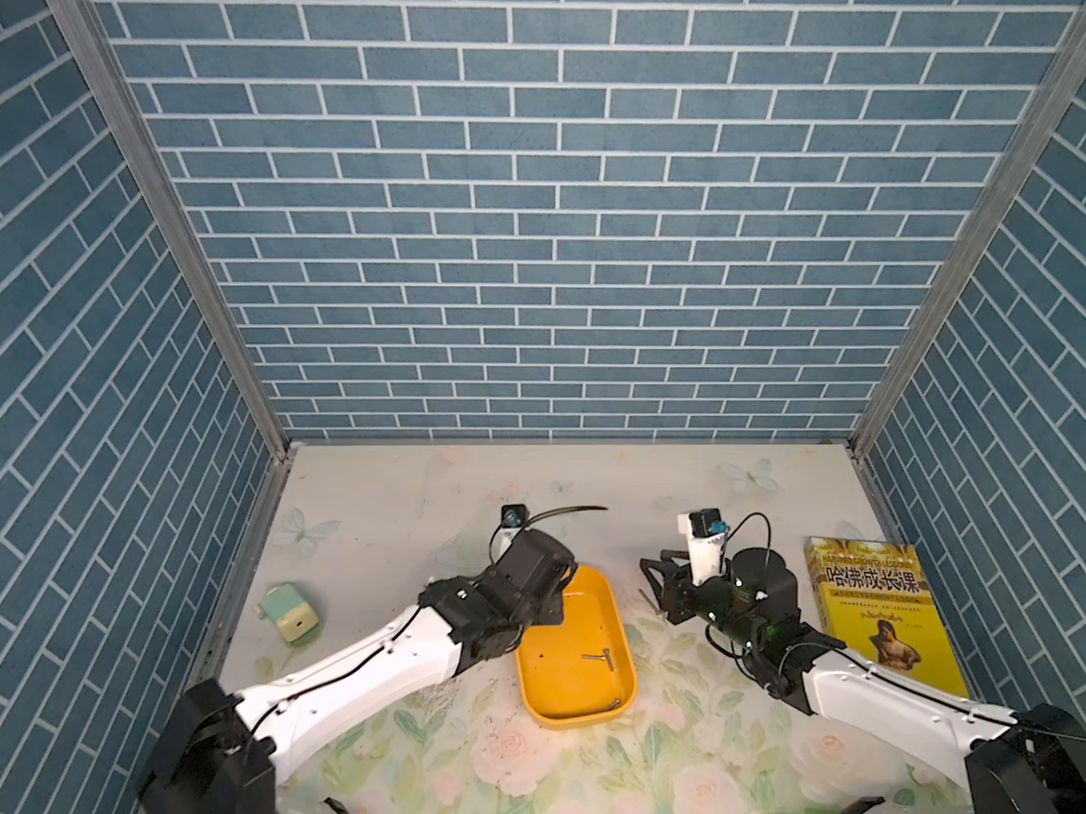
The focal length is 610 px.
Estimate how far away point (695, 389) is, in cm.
118.0
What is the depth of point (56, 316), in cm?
69.9
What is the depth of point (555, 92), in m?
0.789
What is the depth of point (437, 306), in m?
1.034
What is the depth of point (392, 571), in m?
1.049
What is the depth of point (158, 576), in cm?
88.6
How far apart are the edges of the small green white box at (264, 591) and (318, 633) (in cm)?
10.3
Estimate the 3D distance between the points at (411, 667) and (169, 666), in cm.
61.8
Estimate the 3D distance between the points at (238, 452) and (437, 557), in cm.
43.0
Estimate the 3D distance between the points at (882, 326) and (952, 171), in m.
0.257
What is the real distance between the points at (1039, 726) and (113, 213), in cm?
113.8
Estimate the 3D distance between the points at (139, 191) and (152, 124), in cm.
9.0
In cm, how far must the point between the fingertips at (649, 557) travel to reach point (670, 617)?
11.0
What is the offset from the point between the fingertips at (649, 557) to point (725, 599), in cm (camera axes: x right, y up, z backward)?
7.1, -3.7, 12.4
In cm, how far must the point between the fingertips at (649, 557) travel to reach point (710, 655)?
21.4
